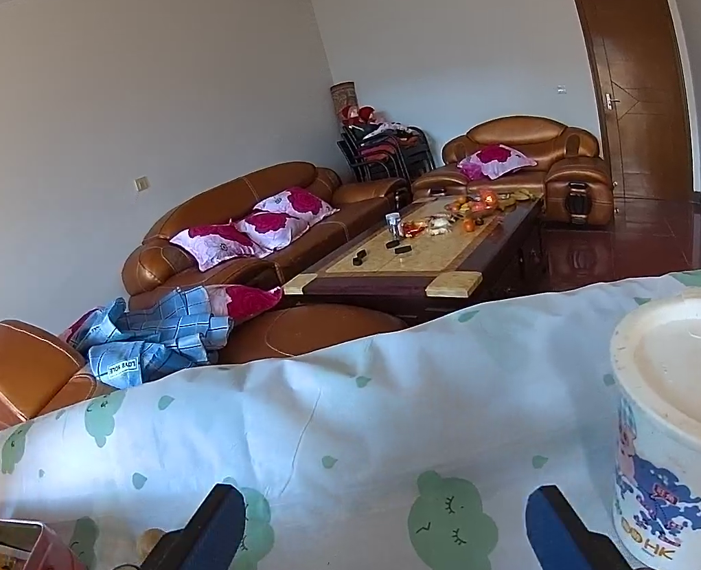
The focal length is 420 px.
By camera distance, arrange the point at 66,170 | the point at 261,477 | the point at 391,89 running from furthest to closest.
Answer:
the point at 391,89 > the point at 66,170 > the point at 261,477

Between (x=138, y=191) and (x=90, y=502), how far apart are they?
109.99 inches

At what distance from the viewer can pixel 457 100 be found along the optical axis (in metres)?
3.804

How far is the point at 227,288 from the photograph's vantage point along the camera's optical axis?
1.602m

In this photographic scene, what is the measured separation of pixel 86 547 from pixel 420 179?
11.345 feet

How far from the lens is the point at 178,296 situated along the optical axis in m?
1.511

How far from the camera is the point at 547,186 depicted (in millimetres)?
2733

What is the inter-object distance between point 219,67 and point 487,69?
2.382 m

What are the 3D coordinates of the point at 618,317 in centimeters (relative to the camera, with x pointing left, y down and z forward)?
(-15.9, 1.2, 21.6)

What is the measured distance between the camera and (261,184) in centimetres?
318.4

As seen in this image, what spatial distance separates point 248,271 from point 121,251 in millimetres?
1060

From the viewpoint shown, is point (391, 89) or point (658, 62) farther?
point (391, 89)

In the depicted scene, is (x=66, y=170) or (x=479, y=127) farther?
(x=479, y=127)

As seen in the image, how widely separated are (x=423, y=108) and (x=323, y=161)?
114.1 centimetres

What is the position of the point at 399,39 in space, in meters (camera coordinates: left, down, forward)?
(-0.436, -2.559, 3.797)

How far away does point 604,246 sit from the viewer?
2.495 meters

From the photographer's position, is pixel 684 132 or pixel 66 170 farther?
pixel 684 132

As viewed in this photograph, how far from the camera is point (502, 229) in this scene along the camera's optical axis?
1.690 m

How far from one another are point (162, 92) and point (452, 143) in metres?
2.497

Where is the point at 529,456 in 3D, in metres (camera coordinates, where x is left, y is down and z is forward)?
(-0.094, 0.088, 0.194)

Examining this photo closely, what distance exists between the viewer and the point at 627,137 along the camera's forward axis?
318.7 cm

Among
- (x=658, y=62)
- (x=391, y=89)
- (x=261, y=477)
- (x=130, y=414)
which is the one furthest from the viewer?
(x=391, y=89)

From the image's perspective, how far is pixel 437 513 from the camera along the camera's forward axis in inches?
7.64
